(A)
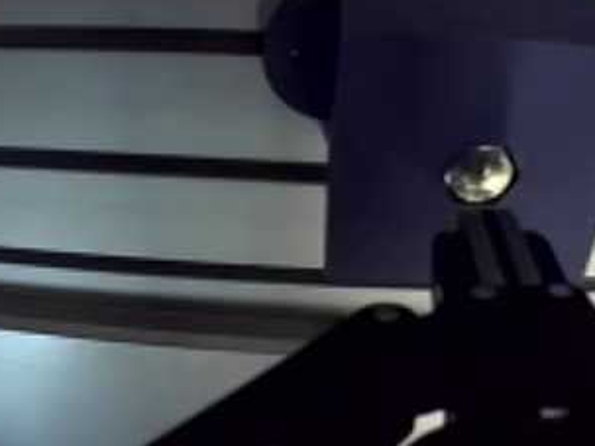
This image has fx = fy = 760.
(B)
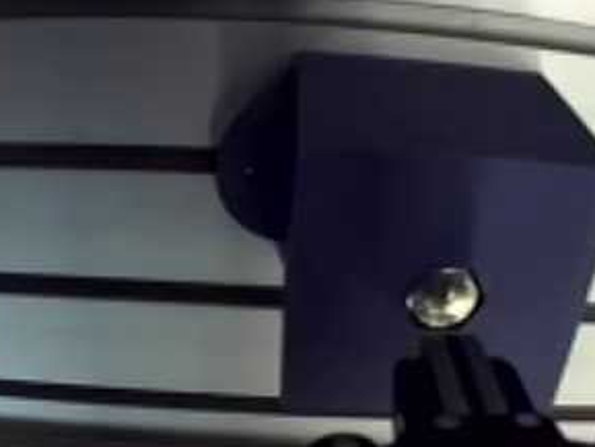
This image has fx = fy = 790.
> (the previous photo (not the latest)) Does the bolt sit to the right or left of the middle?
right
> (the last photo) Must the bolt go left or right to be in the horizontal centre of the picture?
left
